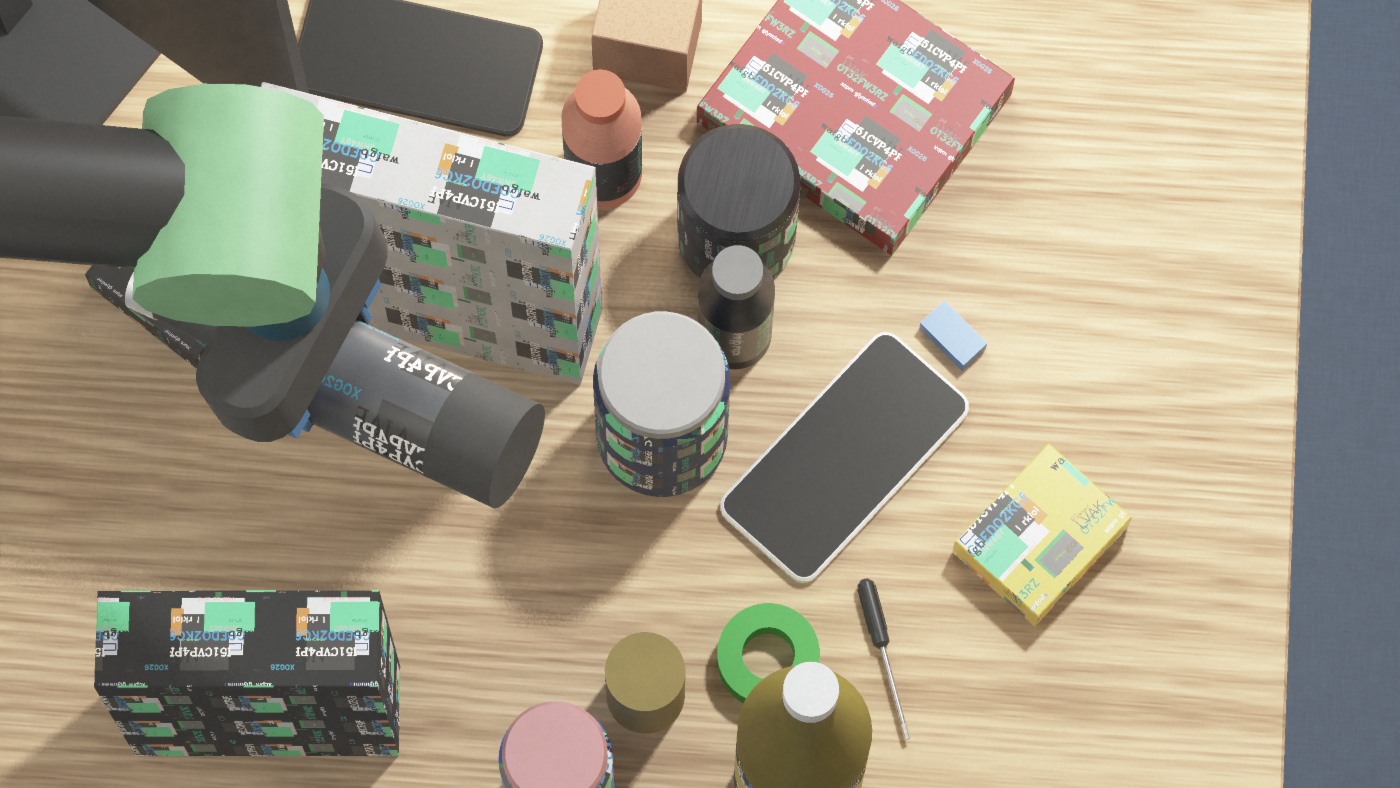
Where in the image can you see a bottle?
[605,135]

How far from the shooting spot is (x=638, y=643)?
263.5cm

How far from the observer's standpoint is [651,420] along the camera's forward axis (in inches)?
102.07

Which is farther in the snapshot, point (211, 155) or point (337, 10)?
point (337, 10)

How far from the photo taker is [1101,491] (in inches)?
106.40

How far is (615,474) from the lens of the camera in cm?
271.5

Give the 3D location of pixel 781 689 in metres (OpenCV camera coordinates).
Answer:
(0.045, 0.164, 2.467)

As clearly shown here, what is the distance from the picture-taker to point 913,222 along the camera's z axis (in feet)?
9.071

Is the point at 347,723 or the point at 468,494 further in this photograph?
the point at 347,723

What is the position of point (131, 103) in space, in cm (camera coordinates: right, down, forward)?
(-35.7, -18.3, 279.5)

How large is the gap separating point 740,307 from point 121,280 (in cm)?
39.0

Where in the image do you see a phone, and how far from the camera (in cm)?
(844, 457), 272.8 cm

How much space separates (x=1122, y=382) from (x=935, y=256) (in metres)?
0.140

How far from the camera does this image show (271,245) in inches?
82.03

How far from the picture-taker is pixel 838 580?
2.715 m

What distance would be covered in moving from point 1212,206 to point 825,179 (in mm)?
245

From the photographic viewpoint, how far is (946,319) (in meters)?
2.747

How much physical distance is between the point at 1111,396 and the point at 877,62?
254 millimetres

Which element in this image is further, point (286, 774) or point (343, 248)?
point (286, 774)
